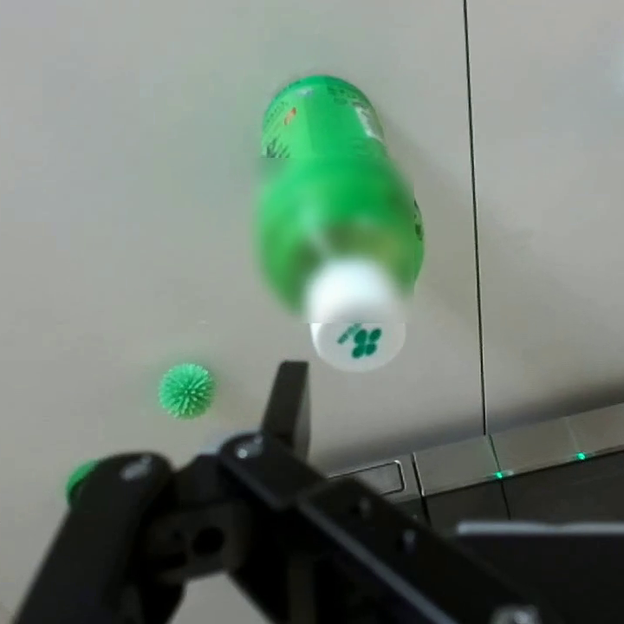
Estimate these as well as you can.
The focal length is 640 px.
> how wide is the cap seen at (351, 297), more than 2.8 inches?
No
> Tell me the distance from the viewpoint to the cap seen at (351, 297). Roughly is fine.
Around 8 inches
